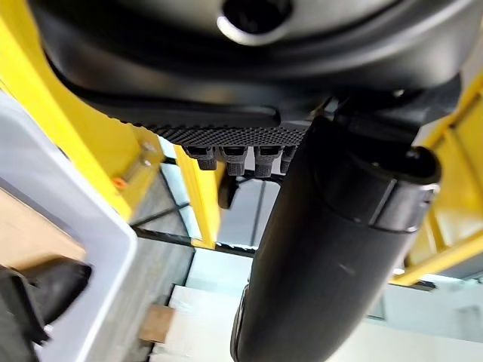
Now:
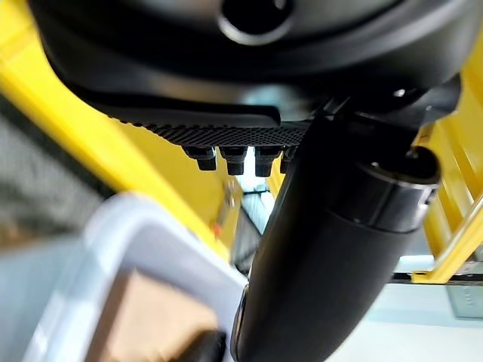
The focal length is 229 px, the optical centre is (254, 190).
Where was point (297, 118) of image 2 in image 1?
on the gripper
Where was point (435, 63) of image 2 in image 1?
on the gripper
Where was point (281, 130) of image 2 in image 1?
on the gripper
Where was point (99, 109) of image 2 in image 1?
on the gripper
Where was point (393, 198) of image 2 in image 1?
on the gripper
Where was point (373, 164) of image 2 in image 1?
on the gripper
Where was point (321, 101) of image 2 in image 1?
on the gripper
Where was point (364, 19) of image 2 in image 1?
on the gripper
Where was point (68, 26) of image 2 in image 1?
on the gripper
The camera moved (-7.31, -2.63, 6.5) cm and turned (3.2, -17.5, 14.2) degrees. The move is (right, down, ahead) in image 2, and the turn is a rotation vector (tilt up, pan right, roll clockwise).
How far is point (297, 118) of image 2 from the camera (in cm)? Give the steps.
Match in image 1: it moves with the camera, so can't triangulate
Depth ≈ 6.2 cm
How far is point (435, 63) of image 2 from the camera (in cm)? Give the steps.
Match in image 1: it moves with the camera, so can't triangulate
Depth ≈ 4.7 cm
